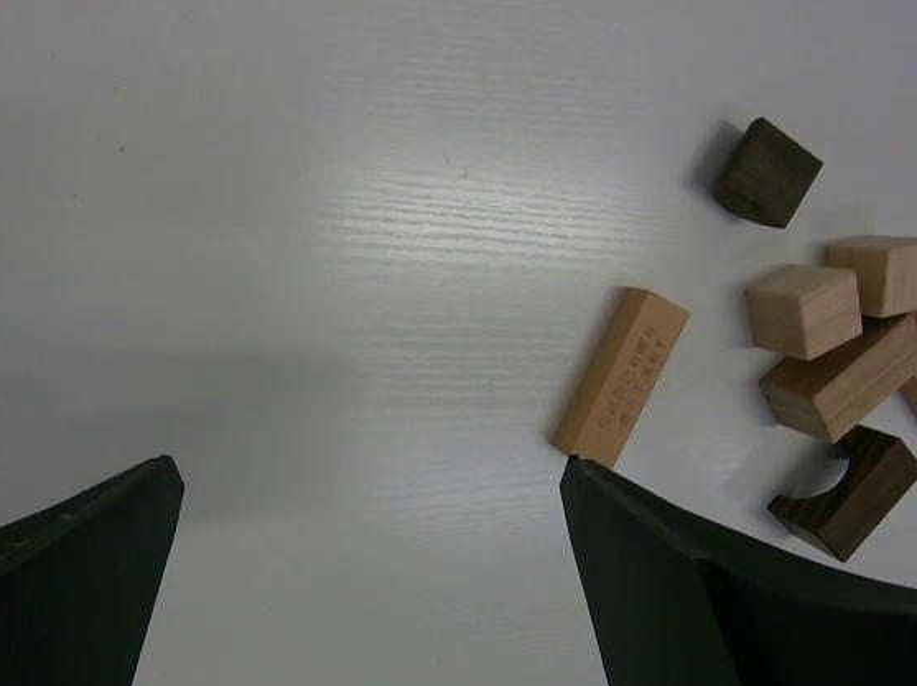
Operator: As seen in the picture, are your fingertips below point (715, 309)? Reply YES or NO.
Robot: YES.
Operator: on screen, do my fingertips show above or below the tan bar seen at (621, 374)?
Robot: Below.
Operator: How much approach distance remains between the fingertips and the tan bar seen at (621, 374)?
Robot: Approximately 93 millimeters.
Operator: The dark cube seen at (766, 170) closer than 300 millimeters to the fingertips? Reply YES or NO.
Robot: YES.
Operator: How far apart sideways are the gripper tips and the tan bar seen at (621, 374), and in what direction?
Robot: Right by 100 millimeters.
